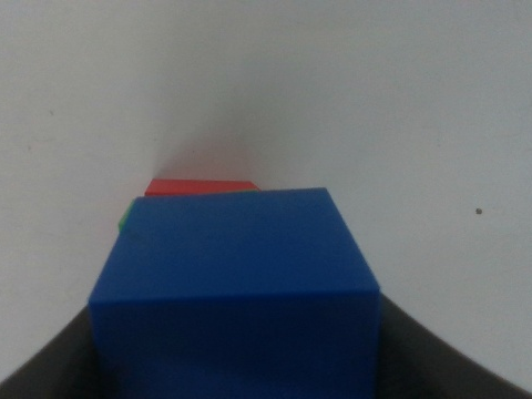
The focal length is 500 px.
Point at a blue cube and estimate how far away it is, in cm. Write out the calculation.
Position in the image: (234, 298)
Opposite edges: (92, 293), (379, 293)
Size in pixels = 379 - 92 = 287 px
Real size ≈ 5.8 cm
Depth = focal length * real size / size in pixels = 500 * 5.8 / 287 = 10.1 cm
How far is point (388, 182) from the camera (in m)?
0.26
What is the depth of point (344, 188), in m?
0.26
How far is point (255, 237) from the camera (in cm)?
12.7
